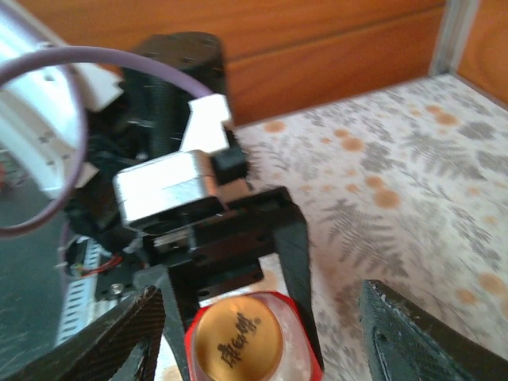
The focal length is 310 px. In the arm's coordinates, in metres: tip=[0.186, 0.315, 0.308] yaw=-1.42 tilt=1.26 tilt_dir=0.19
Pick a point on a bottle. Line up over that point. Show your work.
Bottle: pixel (248, 337)
Where the gripper would land: (265, 312)
Error right in the image: about -0.006 m
Error up in the image: about -0.007 m
Image right, in the arm's axes = (cos(yaw), sin(yaw)) = (cos(-1.42), sin(-1.42)) = (0.150, -0.989)
Image up, in the arm's axes = (-sin(yaw), cos(yaw)) = (0.989, 0.150)
Move = error right * image right + error up * image up = -0.006 * (0.150, -0.989) + (-0.007) * (0.989, 0.150) = (-0.008, 0.005) m
New position = tip + move = (0.186, 0.315) + (-0.008, 0.005) = (0.178, 0.320) m
Length of the move = sqrt((-0.008)^2 + 0.005^2) = 0.009 m
Lined up to begin with (within 0.02 m)? 0.009 < 0.02, so yes
